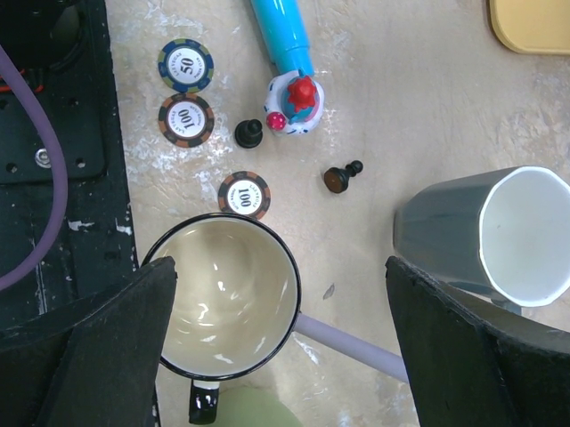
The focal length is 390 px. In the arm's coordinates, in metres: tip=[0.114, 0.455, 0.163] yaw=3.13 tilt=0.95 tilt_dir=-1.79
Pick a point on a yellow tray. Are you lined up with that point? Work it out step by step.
Yellow tray: at (563, 27)
Going straight down, the gripper lands at: (225, 273)
Offset right in the image ≈ 0.326 m
Offset up in the image ≈ 0.239 m
Image right, in the arm's axes = (cos(yaw), sin(yaw)) = (cos(3.13), sin(3.13)) = (-1.000, 0.012)
Image up, in the arm's axes = (-sin(yaw), cos(yaw)) = (-0.012, -1.000)
Move = offset right × image right + offset up × image up = 0.326 × (-1.000, 0.012) + 0.239 × (-0.012, -1.000) = (-0.329, -0.235) m
Goal = tip + move = (0.114, 0.455) + (-0.329, -0.235) = (-0.215, 0.220) m
Length of the move = √((-0.329)² + (-0.235)²) = 0.404 m
Lined up (within 0.02 m)? 0.404 ≥ 0.02, so no
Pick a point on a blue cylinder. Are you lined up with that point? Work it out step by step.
Blue cylinder: at (288, 33)
Going straight down, the gripper lands at: (225, 273)
Offset right in the image ≈ 0.036 m
Offset up in the image ≈ 0.171 m
Image right, in the arm's axes = (cos(yaw), sin(yaw)) = (cos(3.13), sin(3.13)) = (-1.000, 0.012)
Image up, in the arm's axes = (-sin(yaw), cos(yaw)) = (-0.012, -1.000)
Move = offset right × image right + offset up × image up = 0.036 × (-1.000, 0.012) + 0.171 × (-0.012, -1.000) = (-0.038, -0.171) m
Goal = tip + move = (0.114, 0.455) + (-0.038, -0.171) = (0.076, 0.284) m
Length of the move = √((-0.038)² + (-0.171)²) = 0.175 m
Lined up (within 0.02 m)? 0.175 ≥ 0.02, so no
